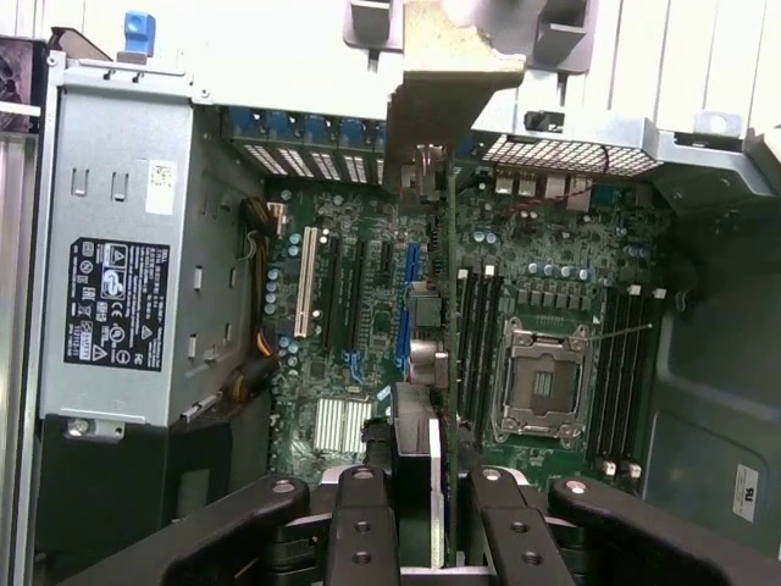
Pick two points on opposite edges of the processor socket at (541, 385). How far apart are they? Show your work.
True size ≈ 8.3 cm
Endpoints: (536, 435), (547, 333)
Apparent size = sqrt((547 - 536)^2 + (435 - 333)^2) = 103 px
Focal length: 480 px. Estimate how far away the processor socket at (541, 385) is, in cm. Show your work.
Depth = focal length * true size / apparent size = 480 * 8.3 / 103 = 38.7 cm
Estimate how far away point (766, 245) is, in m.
0.282
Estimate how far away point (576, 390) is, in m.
0.389
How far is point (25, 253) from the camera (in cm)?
37.9
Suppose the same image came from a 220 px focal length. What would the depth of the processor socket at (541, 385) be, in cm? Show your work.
Depth = focal length * true size / apparent size = 220 * 8.3 / 103 = 17.7 cm
